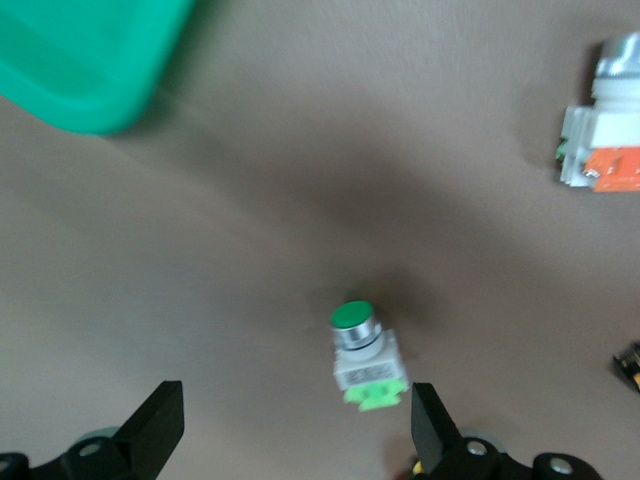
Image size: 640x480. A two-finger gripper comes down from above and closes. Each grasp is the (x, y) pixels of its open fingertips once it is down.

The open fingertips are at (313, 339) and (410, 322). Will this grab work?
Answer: Yes

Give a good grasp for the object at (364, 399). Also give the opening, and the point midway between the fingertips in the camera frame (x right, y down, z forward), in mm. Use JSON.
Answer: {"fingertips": [[321, 358], [411, 333]], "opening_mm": 59, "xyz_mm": [26, 63, 240]}

